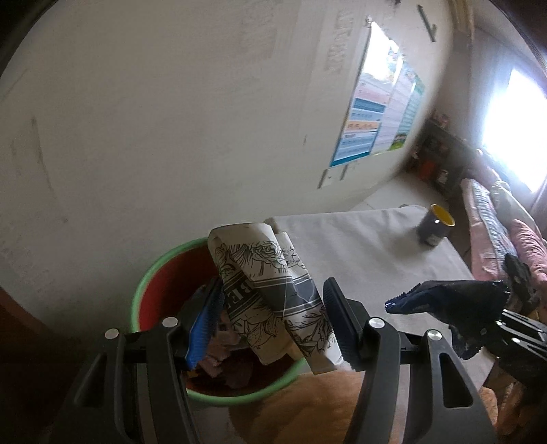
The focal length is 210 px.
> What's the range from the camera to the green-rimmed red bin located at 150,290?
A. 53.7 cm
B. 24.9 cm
B. 24.9 cm
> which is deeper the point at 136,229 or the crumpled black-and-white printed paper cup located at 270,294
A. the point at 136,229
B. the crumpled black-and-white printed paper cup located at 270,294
A. the point at 136,229
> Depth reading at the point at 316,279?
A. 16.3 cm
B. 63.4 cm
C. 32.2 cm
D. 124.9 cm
C. 32.2 cm
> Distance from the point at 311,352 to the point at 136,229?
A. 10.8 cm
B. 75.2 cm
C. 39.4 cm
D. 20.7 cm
C. 39.4 cm
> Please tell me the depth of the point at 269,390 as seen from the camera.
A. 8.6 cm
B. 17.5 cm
B. 17.5 cm
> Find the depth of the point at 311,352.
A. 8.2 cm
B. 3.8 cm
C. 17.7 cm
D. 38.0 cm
A. 8.2 cm
